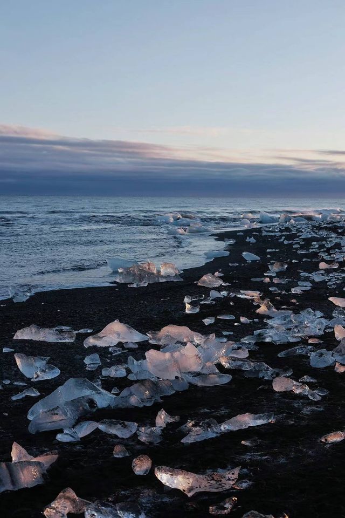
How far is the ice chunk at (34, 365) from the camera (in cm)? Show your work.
Edges: (17, 365), (60, 372)
True size ≈ 26.0 cm
Size in the image = sqrt((60 - 17)^2 + (372 - 365)^2) = 44 px
Focal length ≈ 450 px
Depth = focal length * true size / size in the image = 450 * 26.0 / 44 = 265.9 cm
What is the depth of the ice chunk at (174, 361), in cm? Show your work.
Edges: (147, 366), (201, 357)
True size ≈ 30.3 cm
Size in the image = sqrt((201 - 147)^2 + (366 - 357)^2) = 55 px
Depth = focal length * true size / size in the image = 450 * 30.3 / 55 = 247.9 cm
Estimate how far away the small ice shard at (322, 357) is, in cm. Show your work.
Edges: (309, 359), (335, 359)
True size ≈ 15.3 cm
Size in the image = 335 - 309 = 26 px
Depth = focal length * true size / size in the image = 450 * 15.3 / 26 = 264.8 cm
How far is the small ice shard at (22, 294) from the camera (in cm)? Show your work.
Edges: (9, 294), (32, 294)
True size ≈ 26.5 cm
Size in the image = 32 - 9 = 23 px
Depth = focal length * true size / size in the image = 450 * 26.5 / 23 = 518.5 cm
